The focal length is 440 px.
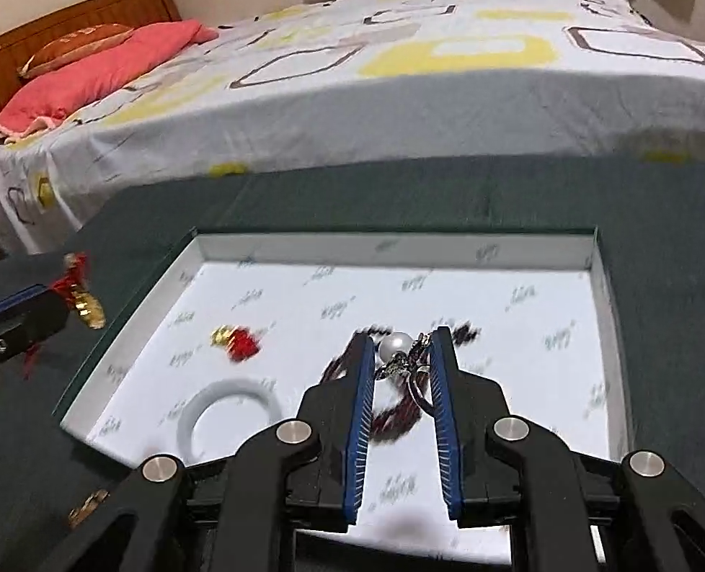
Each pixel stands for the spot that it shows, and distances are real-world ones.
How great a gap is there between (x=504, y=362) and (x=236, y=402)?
0.541 feet

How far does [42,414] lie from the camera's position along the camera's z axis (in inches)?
11.34

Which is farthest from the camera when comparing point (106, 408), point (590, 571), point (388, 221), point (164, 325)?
point (388, 221)

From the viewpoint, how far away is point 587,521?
51 millimetres

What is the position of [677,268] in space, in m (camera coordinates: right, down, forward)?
(0.234, -0.007, 0.258)

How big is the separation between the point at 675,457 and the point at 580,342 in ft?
0.306

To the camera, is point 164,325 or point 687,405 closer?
point 687,405

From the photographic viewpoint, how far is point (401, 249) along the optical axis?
1.043 ft

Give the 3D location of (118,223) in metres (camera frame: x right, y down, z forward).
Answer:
(-0.320, -0.075, 0.537)

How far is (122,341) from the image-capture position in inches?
11.97

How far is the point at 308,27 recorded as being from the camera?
106.0cm

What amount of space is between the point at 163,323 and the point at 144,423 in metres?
0.098

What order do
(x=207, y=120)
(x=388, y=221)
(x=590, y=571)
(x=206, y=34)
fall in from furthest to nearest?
(x=206, y=34)
(x=207, y=120)
(x=388, y=221)
(x=590, y=571)

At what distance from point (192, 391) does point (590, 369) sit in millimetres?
249

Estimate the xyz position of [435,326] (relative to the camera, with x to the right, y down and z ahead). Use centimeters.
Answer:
(5.2, 2.6, 27.7)

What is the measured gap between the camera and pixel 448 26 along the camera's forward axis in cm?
70.8

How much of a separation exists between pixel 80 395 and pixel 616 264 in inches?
15.52

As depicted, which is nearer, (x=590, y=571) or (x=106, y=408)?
(x=590, y=571)

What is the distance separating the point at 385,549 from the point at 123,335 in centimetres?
24.7

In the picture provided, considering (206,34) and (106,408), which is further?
(206,34)

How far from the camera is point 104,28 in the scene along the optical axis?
3.969 ft

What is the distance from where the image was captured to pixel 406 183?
45.4cm

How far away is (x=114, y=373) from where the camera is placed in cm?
29.3
